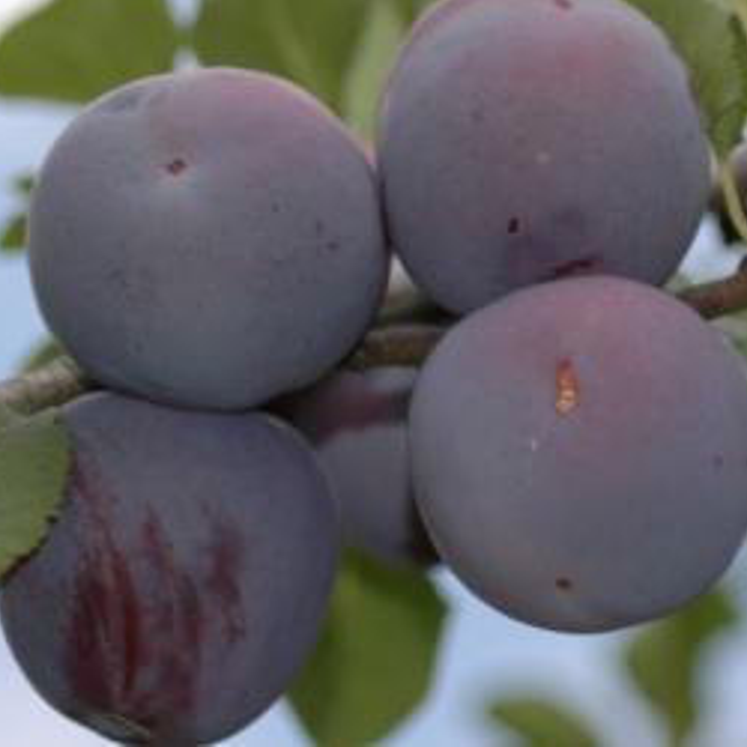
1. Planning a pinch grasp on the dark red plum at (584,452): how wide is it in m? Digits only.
0.040
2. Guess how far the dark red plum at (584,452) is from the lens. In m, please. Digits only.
0.368
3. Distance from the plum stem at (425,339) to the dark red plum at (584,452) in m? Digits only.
0.049
